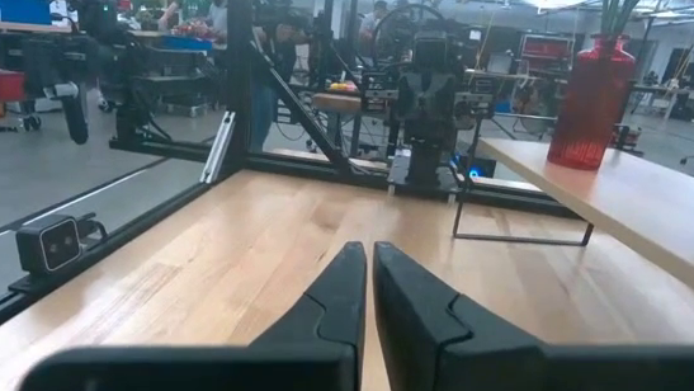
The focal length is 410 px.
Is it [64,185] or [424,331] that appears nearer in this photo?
[424,331]

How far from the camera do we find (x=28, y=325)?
13.13 inches

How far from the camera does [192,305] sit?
38.6 cm

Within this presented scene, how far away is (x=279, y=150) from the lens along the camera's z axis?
0.893m

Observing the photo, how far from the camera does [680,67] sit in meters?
4.059

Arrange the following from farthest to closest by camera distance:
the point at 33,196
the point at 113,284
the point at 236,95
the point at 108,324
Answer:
the point at 33,196 → the point at 236,95 → the point at 113,284 → the point at 108,324

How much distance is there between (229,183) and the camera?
2.341 feet

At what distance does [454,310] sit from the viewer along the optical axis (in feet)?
0.229

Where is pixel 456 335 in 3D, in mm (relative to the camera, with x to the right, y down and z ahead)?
(16, 21, 62)

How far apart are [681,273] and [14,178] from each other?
3305 mm

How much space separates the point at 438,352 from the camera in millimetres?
63

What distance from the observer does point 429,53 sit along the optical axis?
57.2cm

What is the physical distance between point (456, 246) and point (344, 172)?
0.279 m

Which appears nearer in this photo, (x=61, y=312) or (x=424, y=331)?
(x=424, y=331)

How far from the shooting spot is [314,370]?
0.034 m

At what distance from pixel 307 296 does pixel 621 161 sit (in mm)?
544

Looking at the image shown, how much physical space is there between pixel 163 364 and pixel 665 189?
18.77 inches

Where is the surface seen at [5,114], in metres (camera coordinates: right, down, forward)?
(-2.949, -0.696, 3.429)

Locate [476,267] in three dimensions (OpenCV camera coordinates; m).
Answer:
(0.162, 0.090, 0.522)

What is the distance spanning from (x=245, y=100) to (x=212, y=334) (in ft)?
1.660

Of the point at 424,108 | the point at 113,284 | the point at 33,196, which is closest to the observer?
the point at 113,284

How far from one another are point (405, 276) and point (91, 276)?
1.408 ft

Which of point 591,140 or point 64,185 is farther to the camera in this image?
point 64,185
